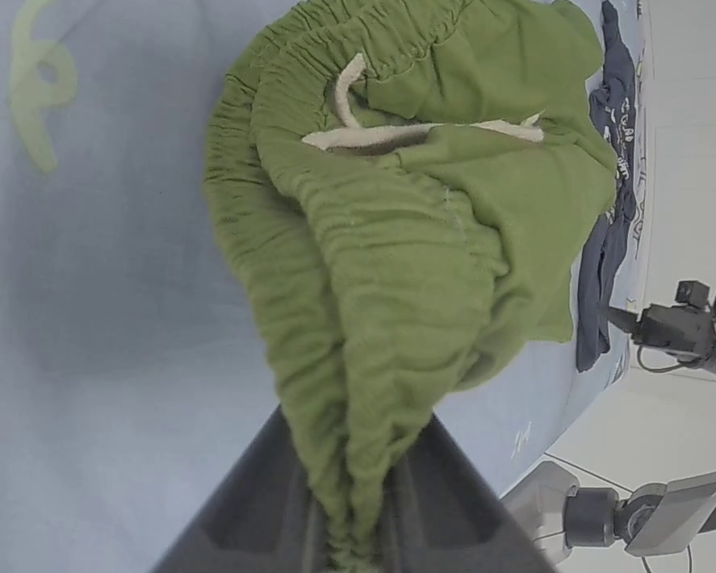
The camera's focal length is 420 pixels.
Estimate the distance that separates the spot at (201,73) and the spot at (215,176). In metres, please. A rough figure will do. approx 0.05 m
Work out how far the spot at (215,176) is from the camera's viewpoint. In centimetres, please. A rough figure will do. 11 cm or so.
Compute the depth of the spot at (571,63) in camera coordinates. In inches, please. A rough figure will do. Estimated at 6 in.
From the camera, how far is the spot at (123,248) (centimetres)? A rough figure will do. About 13 cm.
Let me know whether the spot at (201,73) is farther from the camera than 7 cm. Yes.
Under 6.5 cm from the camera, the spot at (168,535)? No.
